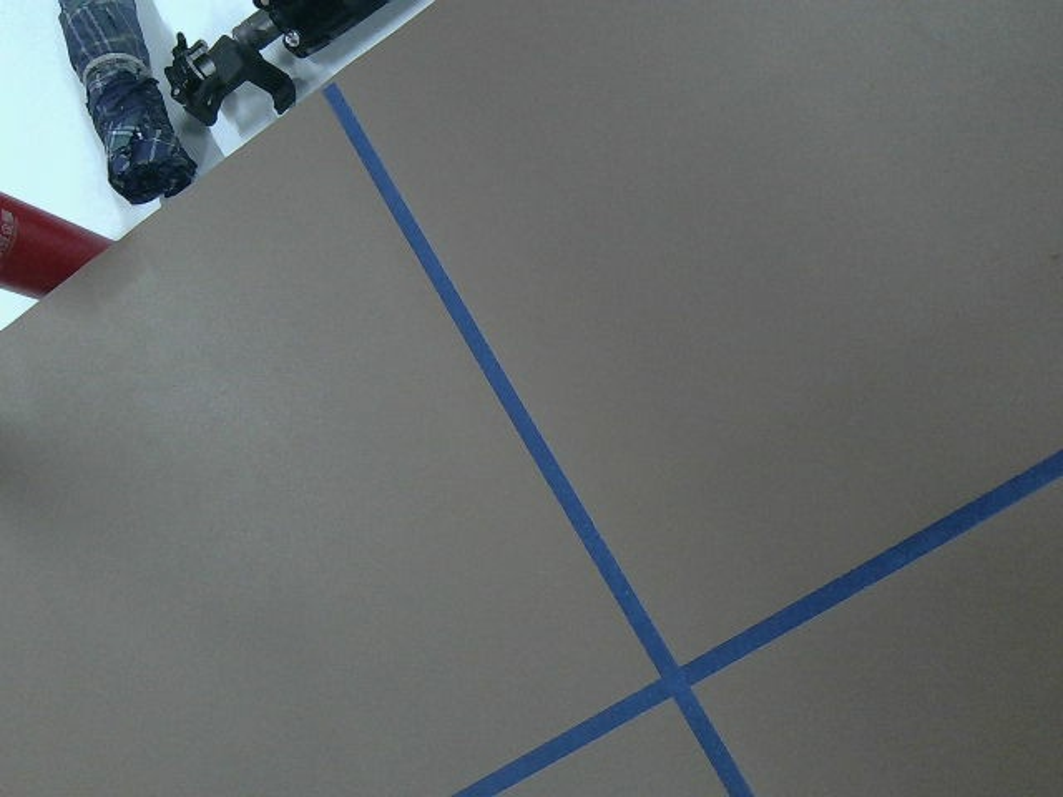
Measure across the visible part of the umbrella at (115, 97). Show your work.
Physical size: about 5.3 cm
Opposite edges: (87, 107), (156, 85)
Apparent size = sqrt((156 - 87)^2 + (107 - 85)^2) = 72 px
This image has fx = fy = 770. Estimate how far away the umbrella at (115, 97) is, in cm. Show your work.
Distance from the camera = focal length * physical size / apparent size = 770 * 5.3 / 72 = 56.7 cm
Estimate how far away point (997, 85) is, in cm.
37.5
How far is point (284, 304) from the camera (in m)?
0.463
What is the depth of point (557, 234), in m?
0.424
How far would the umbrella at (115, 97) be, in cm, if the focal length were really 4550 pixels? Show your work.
Distance from the camera = focal length * physical size / apparent size = 4550 * 5.3 / 72 = 334.9 cm
